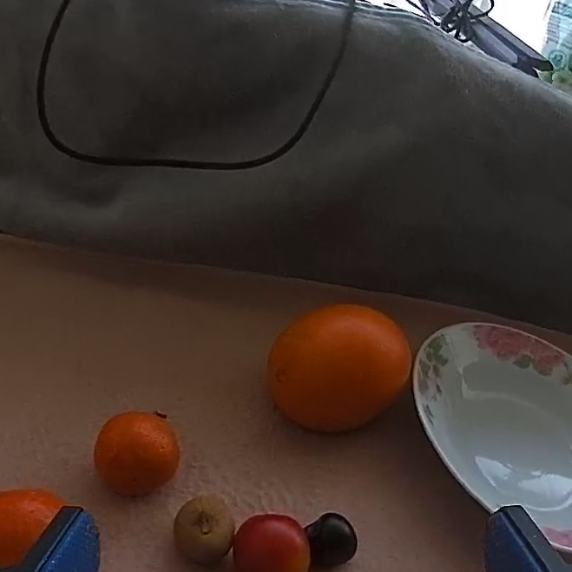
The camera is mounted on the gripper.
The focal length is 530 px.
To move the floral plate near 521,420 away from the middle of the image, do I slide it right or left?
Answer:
Right.
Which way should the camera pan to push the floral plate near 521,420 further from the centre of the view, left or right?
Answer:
Left.
